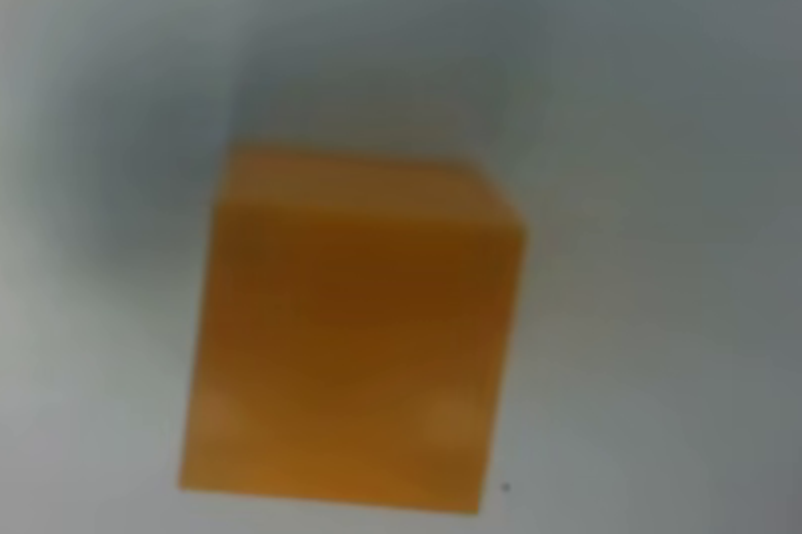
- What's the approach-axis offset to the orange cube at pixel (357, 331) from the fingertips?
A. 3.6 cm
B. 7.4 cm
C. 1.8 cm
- A.
